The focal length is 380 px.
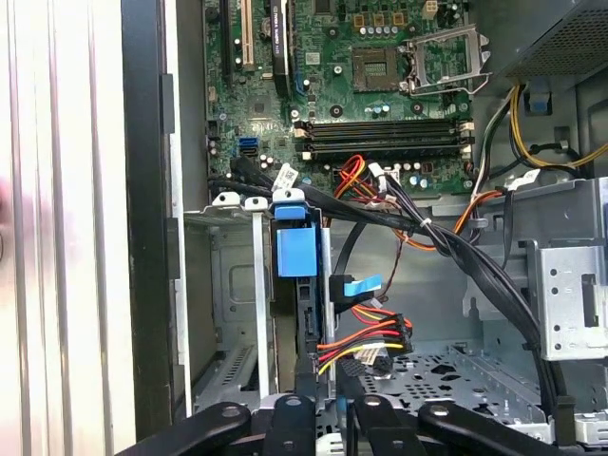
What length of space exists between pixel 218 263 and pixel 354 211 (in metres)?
0.15

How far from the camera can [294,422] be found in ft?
0.33

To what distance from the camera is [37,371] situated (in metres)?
0.36

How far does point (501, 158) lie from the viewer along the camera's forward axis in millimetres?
355

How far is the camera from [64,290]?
36.3 cm

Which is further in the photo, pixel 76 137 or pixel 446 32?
pixel 76 137

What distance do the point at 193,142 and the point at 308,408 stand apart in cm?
24.0

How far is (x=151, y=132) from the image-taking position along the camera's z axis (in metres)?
0.19

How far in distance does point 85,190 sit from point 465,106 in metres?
0.37

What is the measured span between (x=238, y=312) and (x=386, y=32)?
0.959 feet

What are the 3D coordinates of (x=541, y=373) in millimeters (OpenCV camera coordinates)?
(142, 84, 221)

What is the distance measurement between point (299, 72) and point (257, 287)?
22.5 centimetres

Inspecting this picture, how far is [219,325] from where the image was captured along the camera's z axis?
1.161 feet

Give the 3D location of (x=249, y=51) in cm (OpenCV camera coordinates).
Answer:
(-4.7, -16.1, 33.6)

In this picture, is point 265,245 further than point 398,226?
No

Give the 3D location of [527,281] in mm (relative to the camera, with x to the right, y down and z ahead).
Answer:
(209, 46, 346)

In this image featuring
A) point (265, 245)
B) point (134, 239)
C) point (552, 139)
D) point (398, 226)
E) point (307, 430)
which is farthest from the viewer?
point (552, 139)

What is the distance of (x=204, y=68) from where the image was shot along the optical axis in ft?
1.16

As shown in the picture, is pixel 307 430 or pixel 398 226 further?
pixel 398 226

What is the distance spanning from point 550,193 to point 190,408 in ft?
0.82

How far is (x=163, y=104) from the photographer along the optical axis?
0.636 feet

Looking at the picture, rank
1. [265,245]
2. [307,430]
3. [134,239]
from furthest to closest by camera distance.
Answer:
1. [265,245]
2. [134,239]
3. [307,430]

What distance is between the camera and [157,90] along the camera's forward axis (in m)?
0.19
